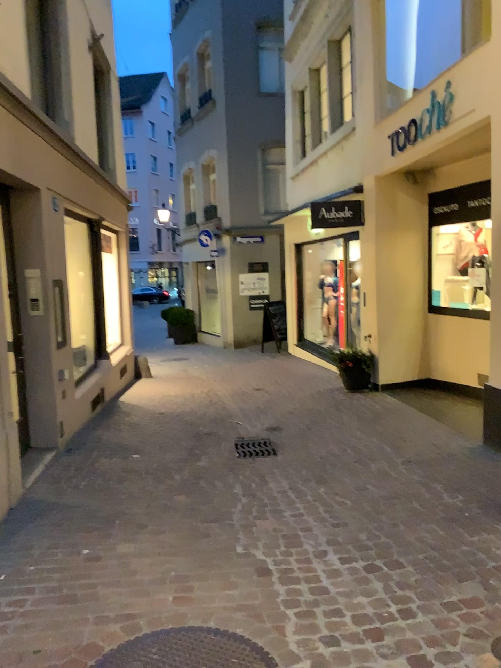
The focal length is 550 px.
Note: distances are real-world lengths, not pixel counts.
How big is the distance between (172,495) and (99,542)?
0.78 metres

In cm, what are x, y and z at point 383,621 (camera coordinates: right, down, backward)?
(56, 122, -230)

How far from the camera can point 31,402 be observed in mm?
4141

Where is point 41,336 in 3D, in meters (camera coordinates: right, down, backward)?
(-1.57, 0.08, -4.19)

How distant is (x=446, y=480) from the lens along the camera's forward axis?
12.7 ft

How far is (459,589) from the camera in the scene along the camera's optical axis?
2.51 meters

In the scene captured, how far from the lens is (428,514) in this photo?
336cm

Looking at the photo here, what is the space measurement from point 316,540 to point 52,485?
79.4 inches

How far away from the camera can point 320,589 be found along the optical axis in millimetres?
2564

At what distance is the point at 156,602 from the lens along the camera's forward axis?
8.12ft

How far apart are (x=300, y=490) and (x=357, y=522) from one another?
0.64 metres

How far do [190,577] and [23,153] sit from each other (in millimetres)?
3425

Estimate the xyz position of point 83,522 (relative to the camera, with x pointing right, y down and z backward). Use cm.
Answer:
(-101, 119, -338)

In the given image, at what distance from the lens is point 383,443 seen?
4.73 m

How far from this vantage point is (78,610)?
2.42 m

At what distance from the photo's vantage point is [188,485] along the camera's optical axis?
402 cm
